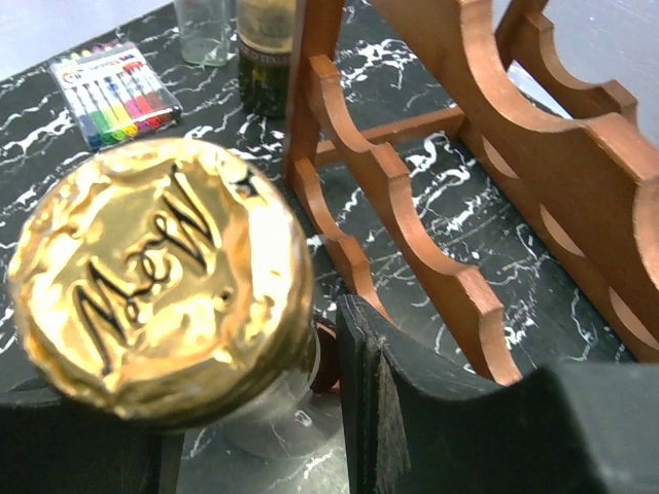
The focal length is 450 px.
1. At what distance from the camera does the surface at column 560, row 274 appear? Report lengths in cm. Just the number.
44.5
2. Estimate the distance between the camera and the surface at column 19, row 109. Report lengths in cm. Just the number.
45.0
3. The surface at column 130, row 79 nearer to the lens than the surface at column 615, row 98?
No.
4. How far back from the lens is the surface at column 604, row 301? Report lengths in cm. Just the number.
41.1
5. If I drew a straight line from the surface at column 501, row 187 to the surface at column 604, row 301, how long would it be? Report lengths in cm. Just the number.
14.6
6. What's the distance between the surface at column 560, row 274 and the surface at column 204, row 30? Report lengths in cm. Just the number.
45.3
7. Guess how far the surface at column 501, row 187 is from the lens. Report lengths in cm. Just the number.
48.3
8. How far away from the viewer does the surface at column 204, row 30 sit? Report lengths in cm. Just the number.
49.1
